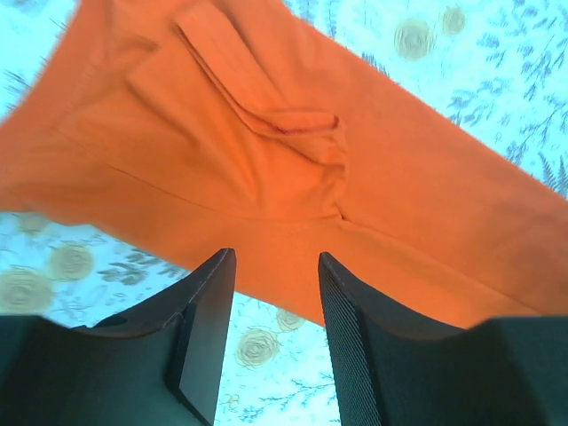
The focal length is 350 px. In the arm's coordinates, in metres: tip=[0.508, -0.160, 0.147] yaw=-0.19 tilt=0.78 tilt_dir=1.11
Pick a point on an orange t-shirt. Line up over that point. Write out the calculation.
Orange t-shirt: at (190, 128)
Going straight down, the gripper lands at: (234, 218)
Error right in the image ≈ -0.032 m
Error up in the image ≈ 0.067 m
Image right, in the arm's axes = (cos(yaw), sin(yaw)) = (cos(-0.19), sin(-0.19)) = (0.982, -0.189)
Image up, in the arm's axes = (-sin(yaw), cos(yaw)) = (0.189, 0.982)
Move = error right × image right + error up × image up = -0.032 × (0.982, -0.189) + 0.067 × (0.189, 0.982) = (-0.019, 0.072) m
New position = tip + move = (0.508, -0.160) + (-0.019, 0.072) = (0.489, -0.088) m
Length of the move = √((-0.019)² + 0.072²) = 0.074 m
Lined up to begin with (within 0.02 m)? 0.074 ≥ 0.02, so no
